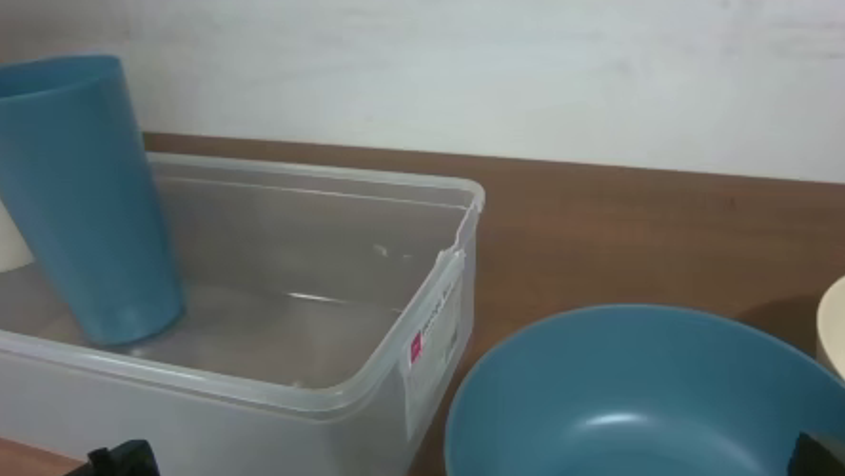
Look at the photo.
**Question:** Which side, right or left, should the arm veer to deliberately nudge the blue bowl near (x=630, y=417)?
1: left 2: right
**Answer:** 2

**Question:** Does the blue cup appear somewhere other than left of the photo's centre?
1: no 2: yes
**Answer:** 1

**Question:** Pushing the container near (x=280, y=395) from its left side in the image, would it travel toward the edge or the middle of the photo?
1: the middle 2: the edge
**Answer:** 1

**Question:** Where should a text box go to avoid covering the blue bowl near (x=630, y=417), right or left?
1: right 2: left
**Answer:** 2

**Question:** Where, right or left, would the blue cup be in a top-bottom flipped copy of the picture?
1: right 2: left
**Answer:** 2

